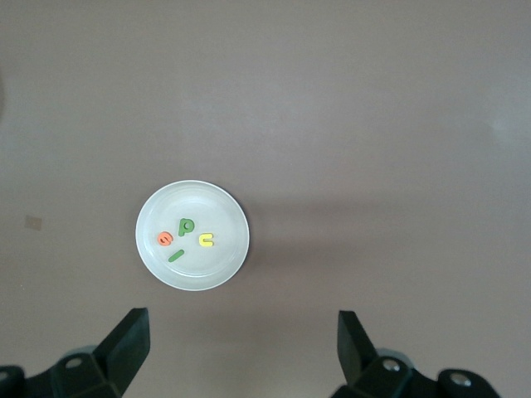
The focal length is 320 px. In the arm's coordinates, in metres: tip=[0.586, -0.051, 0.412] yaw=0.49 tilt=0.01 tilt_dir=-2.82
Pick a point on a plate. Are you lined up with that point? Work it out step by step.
Plate: pixel (192, 227)
Going straight down, the gripper lands at: (262, 207)
Gap right in the image: about -0.124 m
Gap up in the image: about -0.035 m
Image right, in the arm's axes = (cos(yaw), sin(yaw)) = (cos(0.49), sin(0.49)) = (0.882, 0.471)
Image up, in the arm's axes = (-sin(yaw), cos(yaw)) = (-0.471, 0.882)
Move = gap right * image right + gap up * image up = -0.124 * (0.882, 0.471) + (-0.035) * (-0.471, 0.882) = (-0.093, -0.089) m
New position = tip + move = (0.586, -0.051) + (-0.093, -0.089) = (0.493, -0.140) m
Distance to move = sqrt((-0.093)^2 + (-0.089)^2) = 0.129 m
Lined up (within 0.02 m)? 0.129 >= 0.02, so no
